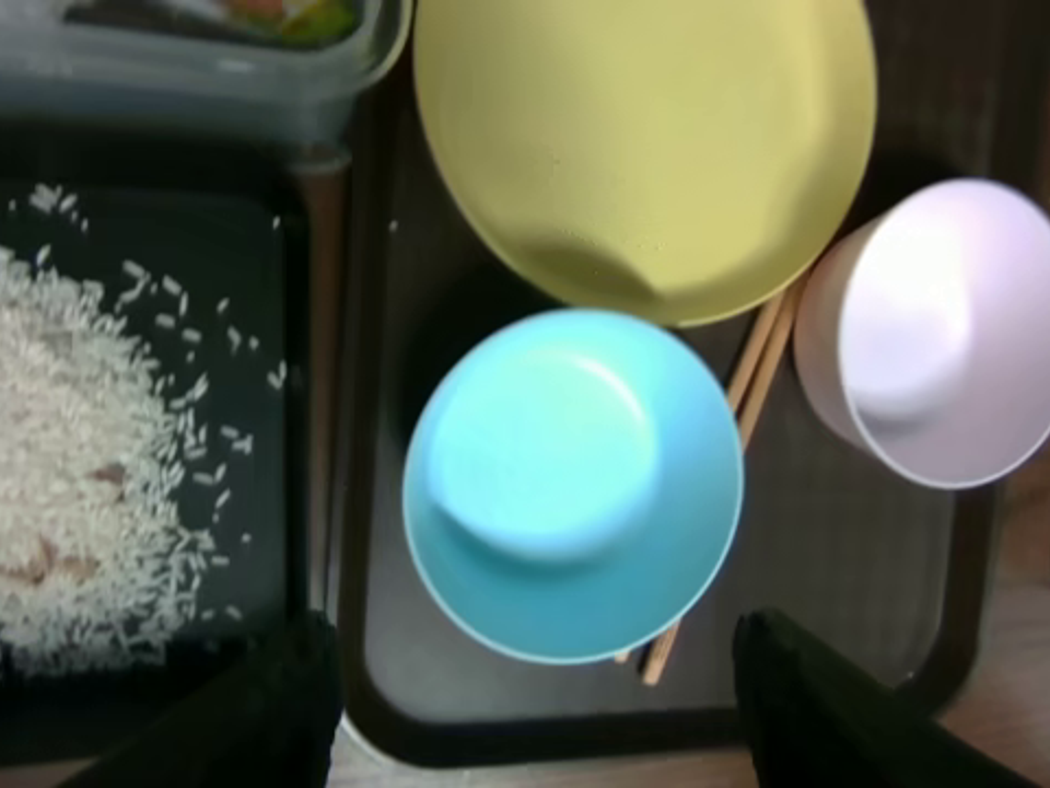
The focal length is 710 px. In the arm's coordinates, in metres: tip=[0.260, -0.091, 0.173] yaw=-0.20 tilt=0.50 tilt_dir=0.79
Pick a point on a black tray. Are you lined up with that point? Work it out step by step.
Black tray: pixel (860, 550)
Going straight down, the gripper lands at: (405, 479)
Offset right in the picture ≈ 0.211 m
Offset up in the picture ≈ -0.047 m
Picture right, in the arm's axes = (cos(yaw), sin(yaw)) = (cos(-0.20), sin(-0.20)) = (0.980, -0.199)
Picture up, in the arm's axes = (-sin(yaw), cos(yaw)) = (0.199, 0.980)
Move = offset right * picture right + offset up * picture up = 0.211 * (0.980, -0.199) + (-0.047) * (0.199, 0.980) = (0.197, -0.088) m
Target = tip + move = (0.260, -0.091) + (0.197, -0.088) = (0.457, -0.179) m
Distance to move = sqrt(0.197^2 + (-0.088)^2) = 0.216 m
Lined up (within 0.02 m)? 0.216 >= 0.02, so no
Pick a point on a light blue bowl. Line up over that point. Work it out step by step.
Light blue bowl: pixel (574, 491)
Going straight down, the gripper lands at: (405, 479)
Offset right in the picture ≈ 0.071 m
Offset up in the picture ≈ -0.013 m
Picture right, in the arm's axes = (cos(yaw), sin(yaw)) = (cos(-0.20), sin(-0.20)) = (0.980, -0.199)
Picture up, in the arm's axes = (-sin(yaw), cos(yaw)) = (0.199, 0.980)
Move = offset right * picture right + offset up * picture up = 0.071 * (0.980, -0.199) + (-0.013) * (0.199, 0.980) = (0.067, -0.027) m
Target = tip + move = (0.260, -0.091) + (0.067, -0.027) = (0.327, -0.118) m
Distance to move = sqrt(0.067^2 + (-0.027)^2) = 0.072 m
Lined up to begin with (within 0.02 m)? 0.072 >= 0.02, so no
